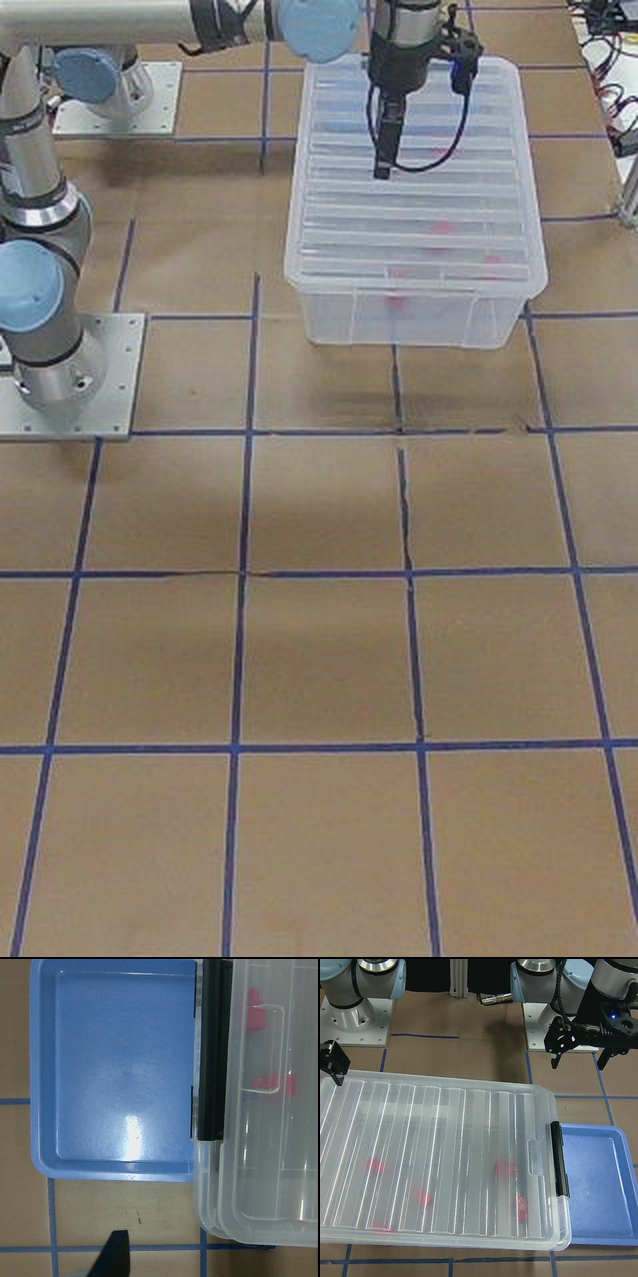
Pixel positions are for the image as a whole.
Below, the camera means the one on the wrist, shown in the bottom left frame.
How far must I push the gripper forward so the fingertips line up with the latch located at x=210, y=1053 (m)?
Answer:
0.150
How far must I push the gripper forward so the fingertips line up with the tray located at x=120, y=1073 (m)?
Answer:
0.319
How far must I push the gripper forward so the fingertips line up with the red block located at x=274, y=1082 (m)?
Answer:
0.179
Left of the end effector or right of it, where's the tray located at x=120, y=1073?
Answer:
left
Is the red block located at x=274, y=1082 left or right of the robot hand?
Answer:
right
